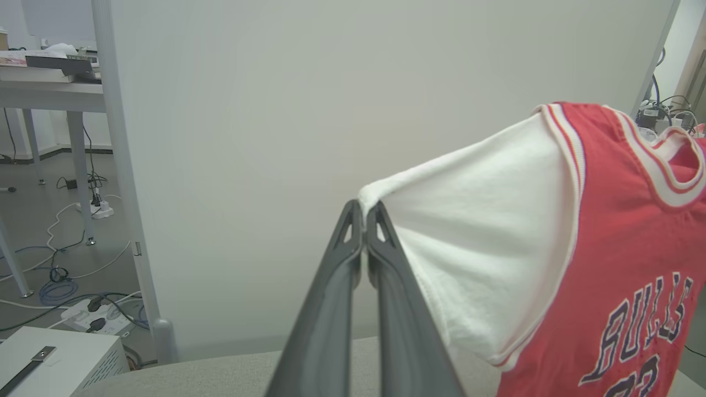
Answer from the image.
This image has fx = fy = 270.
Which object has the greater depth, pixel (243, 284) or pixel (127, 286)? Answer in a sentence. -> The farther one is pixel (127, 286).
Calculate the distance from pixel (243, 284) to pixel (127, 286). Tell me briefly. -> Just about 76.2 centimeters.
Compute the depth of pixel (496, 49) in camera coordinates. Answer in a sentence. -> It's 54.4 centimeters away.
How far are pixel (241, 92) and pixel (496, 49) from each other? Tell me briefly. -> Roughly 51.4 centimeters.
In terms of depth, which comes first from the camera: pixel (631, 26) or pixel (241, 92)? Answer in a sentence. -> Pixel (241, 92) is closest.
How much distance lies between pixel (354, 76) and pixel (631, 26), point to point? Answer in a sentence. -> I'd say 66.9 centimeters.
